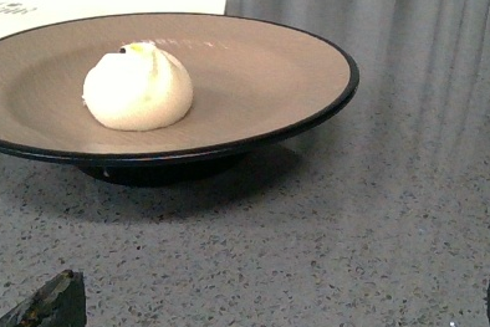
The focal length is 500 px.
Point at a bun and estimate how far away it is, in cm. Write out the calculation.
Pixel: (137, 87)
Edge pixels: (83, 87), (193, 87)
Span in pixels = 193 - 83 = 110 px
Physical span ≈ 5.7 cm
Distance = focal length * physical span / span in pixels = 500 * 5.7 / 110 = 25.9 cm
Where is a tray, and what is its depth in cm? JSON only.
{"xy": [24, 14], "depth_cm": 56.7}
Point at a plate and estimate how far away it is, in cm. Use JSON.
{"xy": [259, 69], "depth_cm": 32.4}
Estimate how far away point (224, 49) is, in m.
0.34
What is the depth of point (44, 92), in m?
0.29
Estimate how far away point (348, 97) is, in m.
0.24
